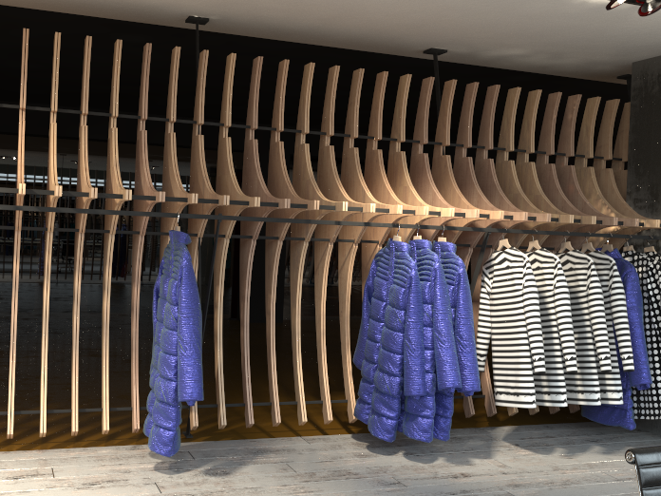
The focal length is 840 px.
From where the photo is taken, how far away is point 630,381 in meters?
5.61

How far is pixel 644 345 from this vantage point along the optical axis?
5.59 metres

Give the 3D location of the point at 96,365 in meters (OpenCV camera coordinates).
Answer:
(-2.26, 1.13, 8.12)

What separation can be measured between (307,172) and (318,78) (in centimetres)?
301

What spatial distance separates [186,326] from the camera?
4509 millimetres

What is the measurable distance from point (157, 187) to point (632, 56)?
7.58 meters

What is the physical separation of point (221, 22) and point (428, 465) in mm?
3224

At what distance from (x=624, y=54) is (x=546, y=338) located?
2.29 m

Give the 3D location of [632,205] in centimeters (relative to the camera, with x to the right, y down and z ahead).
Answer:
(231, -32, 647)

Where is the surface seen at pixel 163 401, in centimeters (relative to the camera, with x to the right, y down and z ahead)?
(-91, 84, 461)

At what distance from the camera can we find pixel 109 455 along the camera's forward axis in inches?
195

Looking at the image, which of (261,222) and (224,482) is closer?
(224,482)

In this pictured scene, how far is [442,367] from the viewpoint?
4986mm

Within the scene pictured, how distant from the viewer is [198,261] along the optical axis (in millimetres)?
5483

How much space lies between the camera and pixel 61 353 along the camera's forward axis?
8726 mm

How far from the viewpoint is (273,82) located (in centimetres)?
876

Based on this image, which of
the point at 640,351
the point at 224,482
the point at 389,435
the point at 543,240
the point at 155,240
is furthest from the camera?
the point at 155,240

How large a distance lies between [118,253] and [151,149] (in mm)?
1565

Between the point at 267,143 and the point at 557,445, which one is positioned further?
the point at 267,143

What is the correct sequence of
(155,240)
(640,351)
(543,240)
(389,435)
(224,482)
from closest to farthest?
(224,482), (389,435), (640,351), (543,240), (155,240)

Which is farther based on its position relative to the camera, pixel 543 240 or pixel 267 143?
pixel 267 143

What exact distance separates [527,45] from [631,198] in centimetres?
145

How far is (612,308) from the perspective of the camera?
554 centimetres
